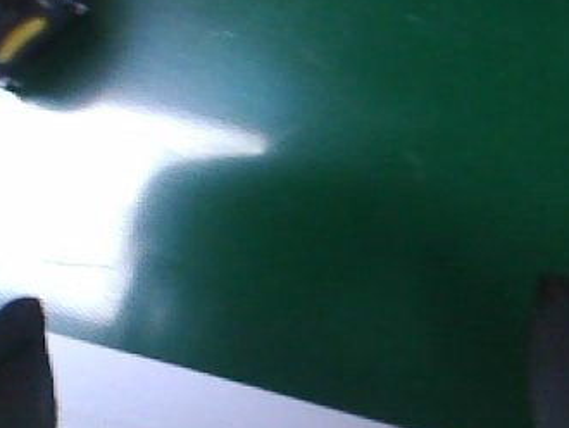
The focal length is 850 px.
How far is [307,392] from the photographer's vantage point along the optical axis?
0.212 metres

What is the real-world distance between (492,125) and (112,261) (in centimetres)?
9.9

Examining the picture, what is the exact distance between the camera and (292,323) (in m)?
0.211

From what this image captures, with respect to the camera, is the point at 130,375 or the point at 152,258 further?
the point at 130,375

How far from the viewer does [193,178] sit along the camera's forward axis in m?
0.208

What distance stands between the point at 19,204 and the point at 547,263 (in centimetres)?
13.0

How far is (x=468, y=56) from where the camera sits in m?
0.211

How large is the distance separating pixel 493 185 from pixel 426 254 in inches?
0.95

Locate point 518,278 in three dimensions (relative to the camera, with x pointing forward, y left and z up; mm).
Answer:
(214, -58, -16)

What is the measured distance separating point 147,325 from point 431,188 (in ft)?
0.253

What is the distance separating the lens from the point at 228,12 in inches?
8.14

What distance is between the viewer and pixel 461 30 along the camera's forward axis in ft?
0.690

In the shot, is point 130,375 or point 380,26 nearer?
point 380,26

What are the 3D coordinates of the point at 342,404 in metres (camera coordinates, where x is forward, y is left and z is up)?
(0.212, -0.014, -0.046)

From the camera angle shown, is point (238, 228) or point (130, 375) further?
point (130, 375)

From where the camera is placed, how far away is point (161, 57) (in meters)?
0.206

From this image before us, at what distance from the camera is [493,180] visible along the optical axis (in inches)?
8.37

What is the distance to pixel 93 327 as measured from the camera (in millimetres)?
208

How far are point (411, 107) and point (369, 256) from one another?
0.038 metres

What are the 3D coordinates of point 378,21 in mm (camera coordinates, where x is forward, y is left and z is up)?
(209, -24, 48)
